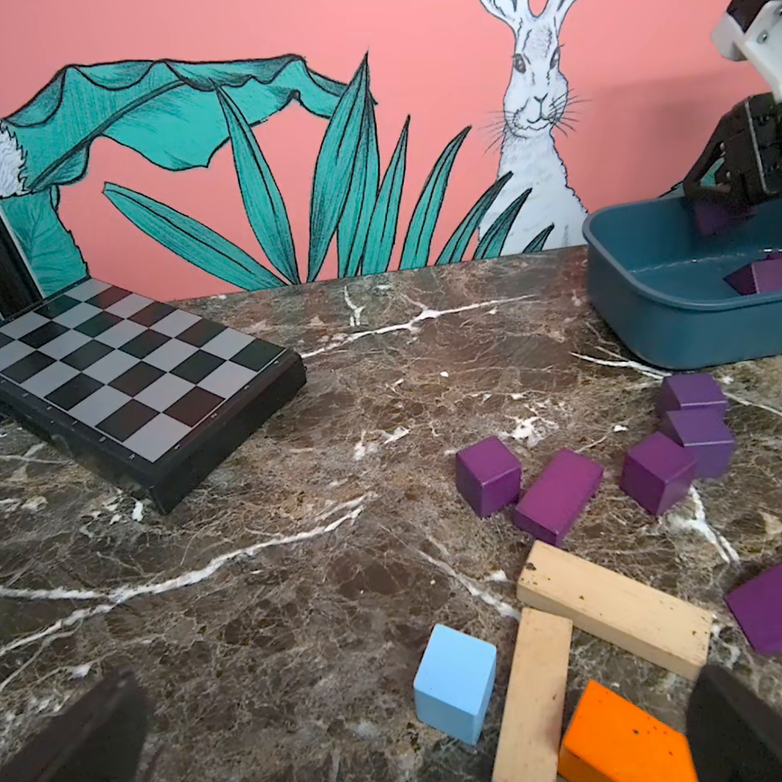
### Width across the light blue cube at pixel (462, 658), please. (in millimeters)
32 mm

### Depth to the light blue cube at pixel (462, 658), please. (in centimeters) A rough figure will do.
24 cm

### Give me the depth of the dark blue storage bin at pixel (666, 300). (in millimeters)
380 mm

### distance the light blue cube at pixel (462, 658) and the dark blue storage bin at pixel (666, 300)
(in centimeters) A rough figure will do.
26 cm

